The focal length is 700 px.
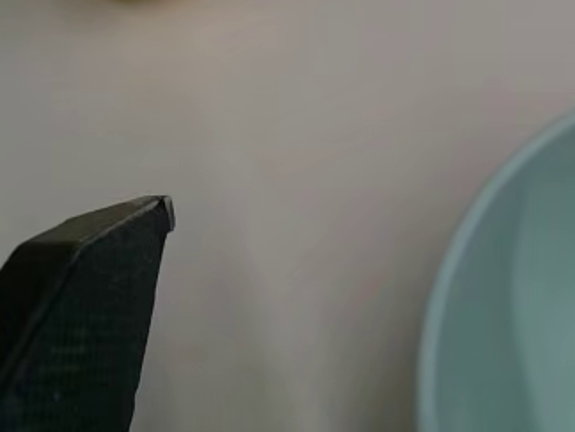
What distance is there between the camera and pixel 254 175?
17.7 centimetres

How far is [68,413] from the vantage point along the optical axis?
0.073 m

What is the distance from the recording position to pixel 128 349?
0.292 feet

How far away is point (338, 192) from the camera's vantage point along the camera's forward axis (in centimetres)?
17.0

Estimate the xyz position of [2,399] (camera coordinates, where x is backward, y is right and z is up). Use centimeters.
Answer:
(-6.4, -2.4, -1.5)

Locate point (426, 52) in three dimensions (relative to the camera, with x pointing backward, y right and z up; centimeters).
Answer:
(-18.9, 3.9, 4.5)

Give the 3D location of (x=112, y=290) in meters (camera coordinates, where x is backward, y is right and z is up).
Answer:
(-0.085, -0.020, -0.008)

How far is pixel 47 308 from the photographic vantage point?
7.1 centimetres

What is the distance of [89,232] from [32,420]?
0.080 feet

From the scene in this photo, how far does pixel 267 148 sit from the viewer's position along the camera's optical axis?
0.180m

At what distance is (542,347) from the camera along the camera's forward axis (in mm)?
135

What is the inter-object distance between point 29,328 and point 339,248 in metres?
0.101

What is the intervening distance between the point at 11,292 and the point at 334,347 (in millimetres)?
90

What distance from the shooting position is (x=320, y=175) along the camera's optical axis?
0.174 metres

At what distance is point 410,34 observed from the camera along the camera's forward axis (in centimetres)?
19.2

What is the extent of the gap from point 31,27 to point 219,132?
0.070 m
